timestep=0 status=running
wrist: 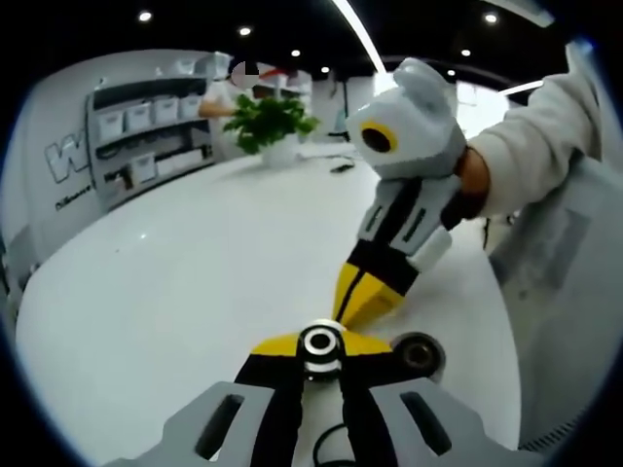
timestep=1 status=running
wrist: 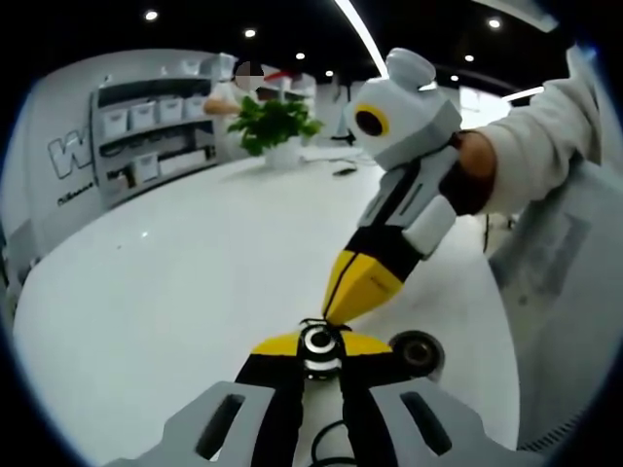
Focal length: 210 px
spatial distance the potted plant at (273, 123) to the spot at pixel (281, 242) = 57.4 cm
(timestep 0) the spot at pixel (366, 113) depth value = 11.2 cm
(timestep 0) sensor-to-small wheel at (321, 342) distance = 12.0 cm
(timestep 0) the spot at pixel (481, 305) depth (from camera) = 14.5 cm
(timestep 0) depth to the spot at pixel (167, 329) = 14.1 cm
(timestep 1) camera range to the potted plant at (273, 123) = 64.4 cm
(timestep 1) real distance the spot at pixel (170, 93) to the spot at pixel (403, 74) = 286.5 cm
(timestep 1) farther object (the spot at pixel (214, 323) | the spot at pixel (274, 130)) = The spot at pixel (274, 130)
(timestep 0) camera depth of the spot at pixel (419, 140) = 10.4 cm
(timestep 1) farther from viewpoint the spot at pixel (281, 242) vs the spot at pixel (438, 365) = The spot at pixel (281, 242)
